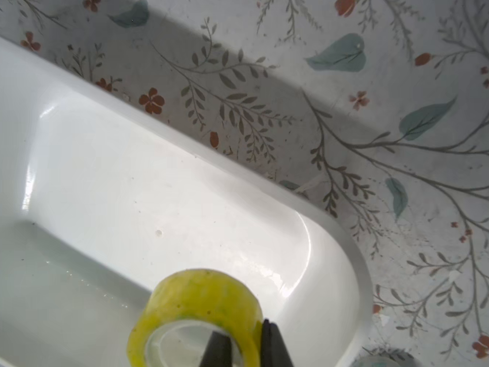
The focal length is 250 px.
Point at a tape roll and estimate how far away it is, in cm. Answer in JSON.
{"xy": [199, 302], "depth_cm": 8.6}
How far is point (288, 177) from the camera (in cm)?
16.4
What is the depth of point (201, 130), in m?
0.165
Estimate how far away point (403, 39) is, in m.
0.139
